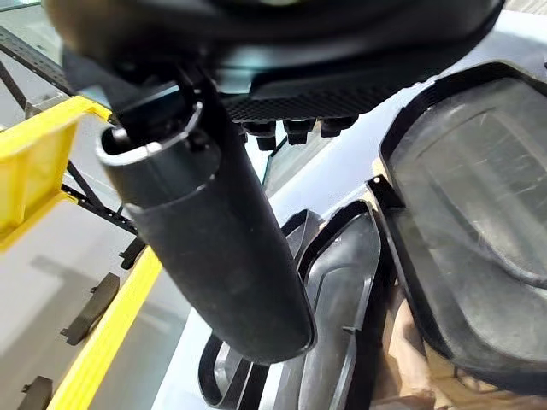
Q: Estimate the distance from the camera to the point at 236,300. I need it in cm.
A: 8.1 cm
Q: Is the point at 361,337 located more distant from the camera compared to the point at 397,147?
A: nope
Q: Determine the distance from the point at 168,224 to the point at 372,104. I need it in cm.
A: 6.3 cm
